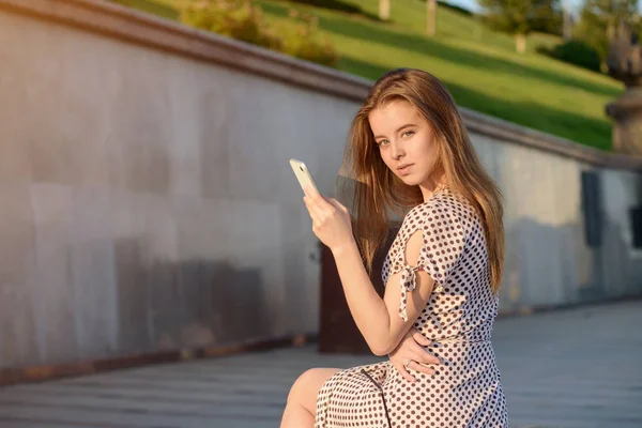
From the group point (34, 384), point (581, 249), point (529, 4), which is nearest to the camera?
point (34, 384)

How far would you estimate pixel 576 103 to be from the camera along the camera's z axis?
145 ft

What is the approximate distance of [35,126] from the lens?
27.6 ft

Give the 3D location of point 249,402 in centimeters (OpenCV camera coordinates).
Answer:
(-43, 115, 711)

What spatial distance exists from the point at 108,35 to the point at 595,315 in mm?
9874

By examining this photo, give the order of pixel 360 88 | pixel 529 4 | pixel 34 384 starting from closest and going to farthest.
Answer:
1. pixel 34 384
2. pixel 360 88
3. pixel 529 4

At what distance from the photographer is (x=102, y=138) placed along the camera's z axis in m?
9.04

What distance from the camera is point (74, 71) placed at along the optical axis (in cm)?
882

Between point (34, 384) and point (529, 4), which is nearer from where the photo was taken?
point (34, 384)

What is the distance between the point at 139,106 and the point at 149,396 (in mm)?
2971

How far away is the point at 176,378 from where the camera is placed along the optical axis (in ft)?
27.7

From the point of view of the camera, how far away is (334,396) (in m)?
3.47

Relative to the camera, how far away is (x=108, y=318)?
29.2 feet

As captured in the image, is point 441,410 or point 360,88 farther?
point 360,88

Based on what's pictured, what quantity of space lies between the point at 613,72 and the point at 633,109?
1014mm

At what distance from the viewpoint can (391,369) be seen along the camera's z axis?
3.40 m

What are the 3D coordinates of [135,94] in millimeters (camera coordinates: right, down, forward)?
(-1509, -970, 9461)

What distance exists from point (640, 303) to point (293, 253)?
10553 millimetres

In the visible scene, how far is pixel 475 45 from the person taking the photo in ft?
179

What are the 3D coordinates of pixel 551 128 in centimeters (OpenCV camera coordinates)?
(712, -263, 3594)

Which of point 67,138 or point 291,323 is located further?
point 291,323

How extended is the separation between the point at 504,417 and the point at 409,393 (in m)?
0.35

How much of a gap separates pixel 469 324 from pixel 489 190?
39cm
